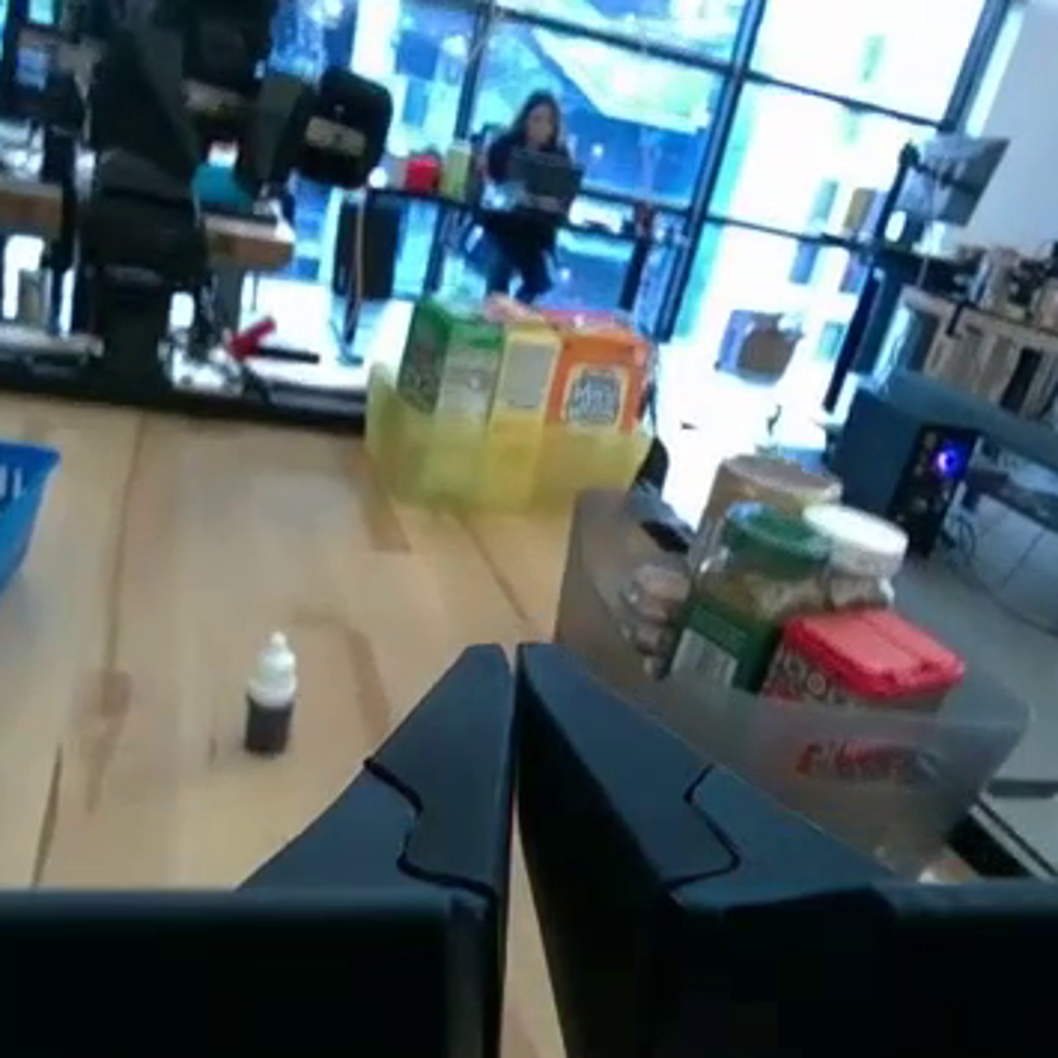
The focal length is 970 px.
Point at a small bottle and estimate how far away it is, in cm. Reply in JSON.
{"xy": [275, 675], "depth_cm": 37.3}
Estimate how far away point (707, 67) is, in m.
4.033
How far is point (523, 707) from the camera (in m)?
0.090
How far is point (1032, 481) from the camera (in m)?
3.433
